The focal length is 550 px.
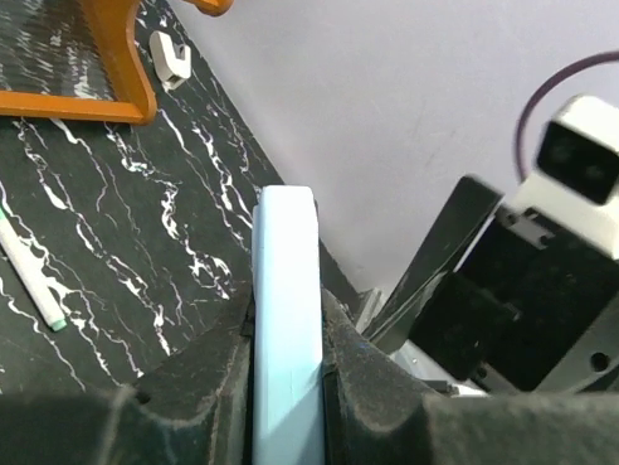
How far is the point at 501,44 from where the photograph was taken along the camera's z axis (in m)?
0.641

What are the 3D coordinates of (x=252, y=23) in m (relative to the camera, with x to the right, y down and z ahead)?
(-0.077, -0.281, 0.729)

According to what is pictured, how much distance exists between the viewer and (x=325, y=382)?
0.089 metres

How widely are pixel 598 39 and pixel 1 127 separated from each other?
23.95 inches

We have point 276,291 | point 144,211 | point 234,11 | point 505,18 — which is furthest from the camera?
point 234,11

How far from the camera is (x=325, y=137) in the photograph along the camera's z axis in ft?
2.513

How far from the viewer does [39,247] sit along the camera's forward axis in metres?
0.424

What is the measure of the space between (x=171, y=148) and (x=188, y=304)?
0.601 feet

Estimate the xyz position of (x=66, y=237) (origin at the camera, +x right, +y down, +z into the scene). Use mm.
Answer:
(-203, 4, 447)

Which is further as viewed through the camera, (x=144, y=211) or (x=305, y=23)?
(x=305, y=23)

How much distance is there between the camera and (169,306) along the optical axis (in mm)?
509

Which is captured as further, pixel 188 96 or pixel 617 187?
pixel 188 96

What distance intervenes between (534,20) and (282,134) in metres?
0.350

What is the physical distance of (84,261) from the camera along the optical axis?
0.453m

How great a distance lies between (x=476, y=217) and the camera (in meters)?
0.277

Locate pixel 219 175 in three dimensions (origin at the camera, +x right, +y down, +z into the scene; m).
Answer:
(-0.108, -0.068, 0.654)

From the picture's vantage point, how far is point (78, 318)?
0.427 metres

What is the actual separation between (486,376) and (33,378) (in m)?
0.305

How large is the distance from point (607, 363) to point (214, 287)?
0.402 metres

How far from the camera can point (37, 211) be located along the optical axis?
1.426ft

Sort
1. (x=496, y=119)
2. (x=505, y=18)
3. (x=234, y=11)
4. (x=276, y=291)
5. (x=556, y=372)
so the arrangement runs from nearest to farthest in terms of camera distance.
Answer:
(x=276, y=291)
(x=556, y=372)
(x=505, y=18)
(x=496, y=119)
(x=234, y=11)

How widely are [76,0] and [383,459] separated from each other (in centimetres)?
62.5

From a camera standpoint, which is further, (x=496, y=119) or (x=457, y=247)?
(x=496, y=119)
